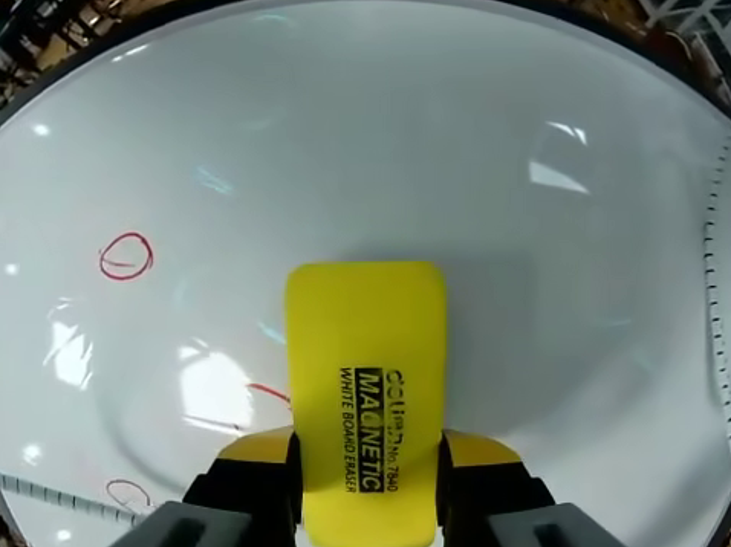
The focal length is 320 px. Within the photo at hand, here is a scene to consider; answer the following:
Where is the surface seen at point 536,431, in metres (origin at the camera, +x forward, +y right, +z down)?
(0.113, 0.074, 0.067)

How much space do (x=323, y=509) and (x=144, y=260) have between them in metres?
0.131

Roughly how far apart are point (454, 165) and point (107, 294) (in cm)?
17.7

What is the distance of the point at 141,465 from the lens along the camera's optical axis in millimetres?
119

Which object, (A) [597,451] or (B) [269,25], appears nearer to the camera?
(A) [597,451]

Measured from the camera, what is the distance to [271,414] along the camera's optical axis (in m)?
0.119

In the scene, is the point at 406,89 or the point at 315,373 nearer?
the point at 315,373

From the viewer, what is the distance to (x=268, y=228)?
0.125 m

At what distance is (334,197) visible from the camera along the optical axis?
0.124 metres

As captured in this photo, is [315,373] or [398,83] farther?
[398,83]

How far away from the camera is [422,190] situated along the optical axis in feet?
0.404

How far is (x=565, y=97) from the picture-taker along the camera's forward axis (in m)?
0.124

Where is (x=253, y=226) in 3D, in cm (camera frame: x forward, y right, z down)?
(12.5, -4.6, -1.9)

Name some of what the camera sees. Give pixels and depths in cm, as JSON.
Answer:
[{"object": "eraser", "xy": [367, 379], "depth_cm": 8.6}]

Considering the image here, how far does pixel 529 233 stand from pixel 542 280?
0.020 meters

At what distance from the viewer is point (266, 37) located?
0.134m

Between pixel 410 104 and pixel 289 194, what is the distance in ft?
0.214

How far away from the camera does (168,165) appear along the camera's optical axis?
0.428ft
